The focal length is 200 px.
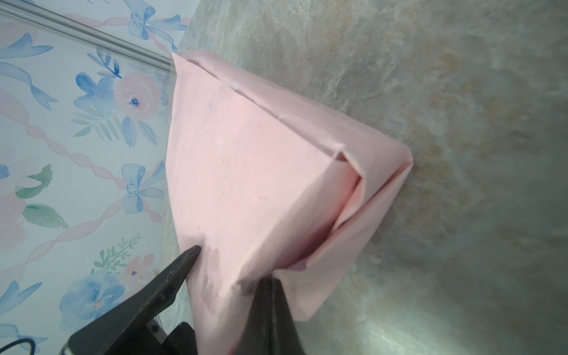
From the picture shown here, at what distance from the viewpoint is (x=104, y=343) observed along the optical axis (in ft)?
0.363

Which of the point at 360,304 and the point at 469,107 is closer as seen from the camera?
the point at 469,107

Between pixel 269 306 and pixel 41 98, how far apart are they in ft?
2.462

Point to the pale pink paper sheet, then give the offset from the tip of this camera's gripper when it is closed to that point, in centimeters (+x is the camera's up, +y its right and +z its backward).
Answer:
(246, 154), offset (6.1, -1.1, -0.6)

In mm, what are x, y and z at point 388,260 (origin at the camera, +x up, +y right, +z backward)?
(-44, 67, -112)

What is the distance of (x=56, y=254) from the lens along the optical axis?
0.499 metres

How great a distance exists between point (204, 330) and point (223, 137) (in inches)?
4.10

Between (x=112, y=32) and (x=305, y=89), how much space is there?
0.683m

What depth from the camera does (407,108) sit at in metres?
0.109

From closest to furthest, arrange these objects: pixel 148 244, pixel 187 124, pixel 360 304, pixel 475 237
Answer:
pixel 475 237
pixel 360 304
pixel 187 124
pixel 148 244

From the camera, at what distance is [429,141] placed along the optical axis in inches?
3.98

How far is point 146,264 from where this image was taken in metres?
0.622

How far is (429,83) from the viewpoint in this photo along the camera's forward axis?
102 millimetres

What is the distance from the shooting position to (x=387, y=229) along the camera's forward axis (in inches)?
4.46

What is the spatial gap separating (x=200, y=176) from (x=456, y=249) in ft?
0.491

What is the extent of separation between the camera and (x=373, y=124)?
124mm

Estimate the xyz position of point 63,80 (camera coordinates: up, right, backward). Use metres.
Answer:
(0.244, -0.545, -0.528)

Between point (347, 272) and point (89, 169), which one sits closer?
point (347, 272)
